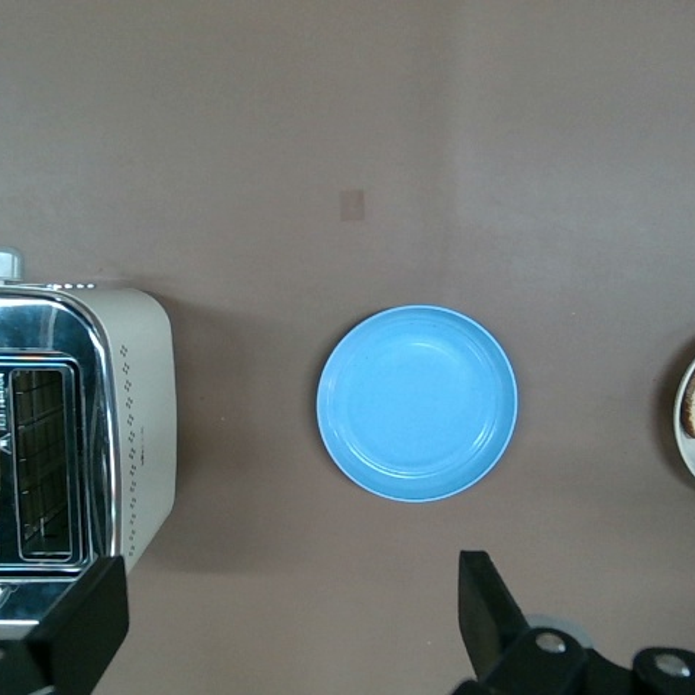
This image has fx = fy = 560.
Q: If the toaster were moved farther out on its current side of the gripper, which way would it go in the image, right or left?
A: left
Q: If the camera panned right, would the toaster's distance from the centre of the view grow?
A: yes
